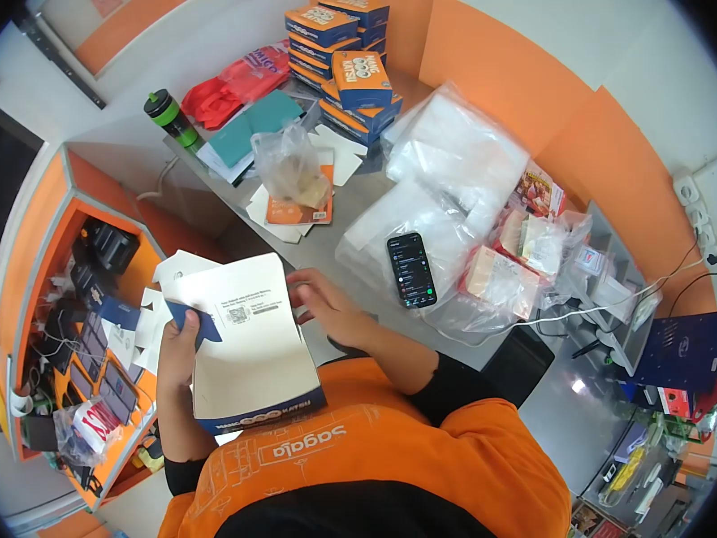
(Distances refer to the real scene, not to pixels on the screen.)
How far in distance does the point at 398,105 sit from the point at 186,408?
0.75 meters

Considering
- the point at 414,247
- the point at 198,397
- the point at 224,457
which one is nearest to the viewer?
the point at 224,457

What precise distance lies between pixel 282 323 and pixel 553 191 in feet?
2.71

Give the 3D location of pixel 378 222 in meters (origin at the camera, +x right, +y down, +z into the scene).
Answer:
(0.047, -0.106, 0.630)

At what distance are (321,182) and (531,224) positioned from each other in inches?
18.90

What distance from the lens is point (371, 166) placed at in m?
0.73

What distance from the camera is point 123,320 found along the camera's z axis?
1.627 feet

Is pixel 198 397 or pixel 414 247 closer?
pixel 198 397

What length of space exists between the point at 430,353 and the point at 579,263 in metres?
0.55

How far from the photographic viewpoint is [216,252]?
149.8 cm

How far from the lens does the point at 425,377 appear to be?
36.0 cm

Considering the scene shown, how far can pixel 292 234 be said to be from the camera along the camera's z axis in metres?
0.63

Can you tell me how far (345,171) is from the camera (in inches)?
26.26

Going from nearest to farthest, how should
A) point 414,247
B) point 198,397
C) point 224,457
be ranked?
point 224,457
point 198,397
point 414,247

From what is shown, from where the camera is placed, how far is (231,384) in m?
0.37

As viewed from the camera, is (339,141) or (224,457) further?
(339,141)

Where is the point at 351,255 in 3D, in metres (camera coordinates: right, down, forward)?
(-0.016, -0.030, 0.628)

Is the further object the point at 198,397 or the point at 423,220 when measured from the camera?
the point at 423,220

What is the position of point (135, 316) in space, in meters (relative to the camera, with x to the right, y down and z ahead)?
(-0.564, 0.118, 0.518)

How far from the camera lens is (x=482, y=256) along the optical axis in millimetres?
555

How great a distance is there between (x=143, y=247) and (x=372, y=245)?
669 mm

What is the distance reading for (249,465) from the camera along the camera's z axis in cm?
21.4

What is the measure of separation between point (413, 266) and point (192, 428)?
53.6cm
